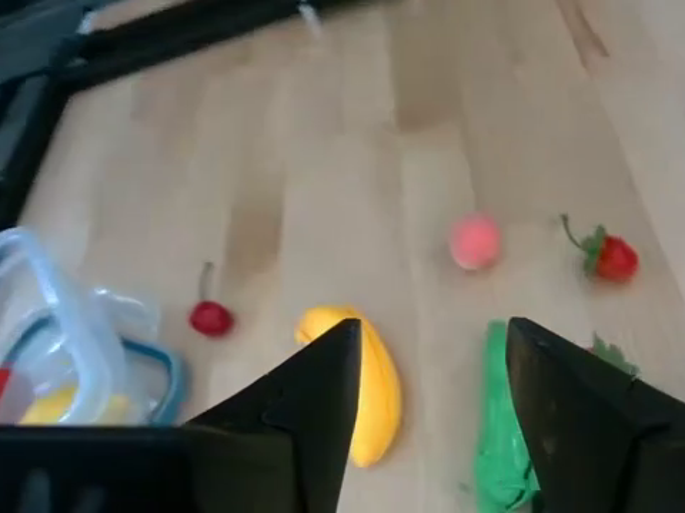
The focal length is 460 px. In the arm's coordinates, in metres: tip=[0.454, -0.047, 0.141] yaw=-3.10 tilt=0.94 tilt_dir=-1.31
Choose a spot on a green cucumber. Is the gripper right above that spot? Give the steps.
Green cucumber: at (500, 426)
Where the gripper would land: (498, 440)
Offset right in the image ~ 0.001 m
Offset up in the image ~ 0.006 m
Image right, in the arm's axes = (cos(yaw), sin(yaw)) = (cos(-3.10), sin(-3.10)) = (-0.999, -0.042)
Image up, in the arm's axes = (-sin(yaw), cos(yaw)) = (0.042, -0.999)
Move = offset right * image right + offset up * image up = 0.001 * (-0.999, -0.042) + 0.006 * (0.042, -0.999) = (-0.001, -0.006) m
New position = tip + move = (0.454, -0.047) + (-0.001, -0.006) = (0.453, -0.053) m
Distance to move = sqrt((-0.001)**2 + (-0.006)**2) = 0.006 m
Lined up (within 0.02 m)? 0.006 < 0.02, so yes
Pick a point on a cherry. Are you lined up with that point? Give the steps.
Cherry: at (210, 319)
Where the gripper would land: (498, 440)
Offset right in the image ~ -0.176 m
Offset up in the image ~ 0.086 m
Image right, in the arm's axes = (cos(yaw), sin(yaw)) = (cos(-3.10), sin(-3.10)) = (-0.999, -0.042)
Image up, in the arm's axes = (-sin(yaw), cos(yaw)) = (0.042, -0.999)
Move = offset right * image right + offset up * image up = -0.176 * (-0.999, -0.042) + 0.086 * (0.042, -0.999) = (0.179, -0.079) m
New position = tip + move = (0.454, -0.047) + (0.179, -0.079) = (0.633, -0.126) m
Distance to move = sqrt(0.179**2 + (-0.079)**2) = 0.196 m
Lined up (within 0.02 m)? 0.196 >= 0.02, so no
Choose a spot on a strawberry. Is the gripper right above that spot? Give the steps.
Strawberry: at (614, 257)
Where the gripper would land: (498, 440)
Offset right in the image ~ 0.070 m
Offset up in the image ~ 0.087 m
Image right, in the arm's axes = (cos(yaw), sin(yaw)) = (cos(-3.10), sin(-3.10)) = (-0.999, -0.042)
Image up, in the arm's axes = (-sin(yaw), cos(yaw)) = (0.042, -0.999)
Move = offset right * image right + offset up * image up = 0.070 * (-0.999, -0.042) + 0.087 * (0.042, -0.999) = (-0.066, -0.090) m
New position = tip + move = (0.454, -0.047) + (-0.066, -0.090) = (0.388, -0.137) m
Distance to move = sqrt((-0.066)**2 + (-0.090)**2) = 0.112 m
Lined up (within 0.02 m)? 0.112 >= 0.02, so no
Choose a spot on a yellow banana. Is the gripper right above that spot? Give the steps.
Yellow banana: at (373, 399)
Where the gripper would land: (498, 440)
Offset right in the image ~ -0.060 m
Offset up in the image ~ 0.023 m
Image right, in the arm's axes = (cos(yaw), sin(yaw)) = (cos(-3.10), sin(-3.10)) = (-0.999, -0.042)
Image up, in the arm's axes = (-sin(yaw), cos(yaw)) = (0.042, -0.999)
Move = offset right * image right + offset up * image up = -0.060 * (-0.999, -0.042) + 0.023 * (0.042, -0.999) = (0.061, -0.020) m
New position = tip + move = (0.454, -0.047) + (0.061, -0.020) = (0.515, -0.067) m
Distance to move = sqrt(0.061**2 + (-0.020)**2) = 0.064 m
Lined up (within 0.02 m)? 0.064 >= 0.02, so no
